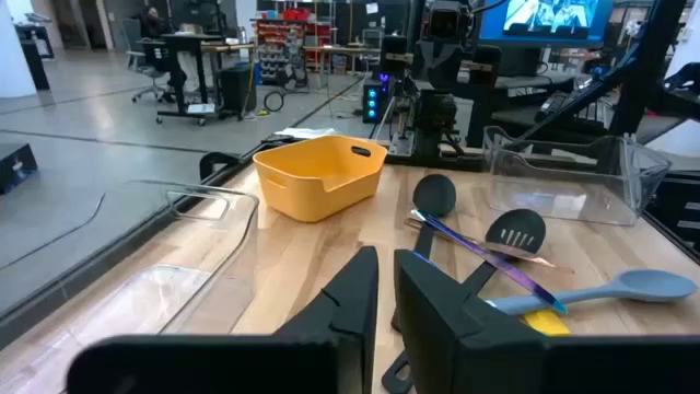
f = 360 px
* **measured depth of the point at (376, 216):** 0.57 meters
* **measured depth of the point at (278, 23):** 4.42 meters
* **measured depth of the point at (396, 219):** 0.56 meters
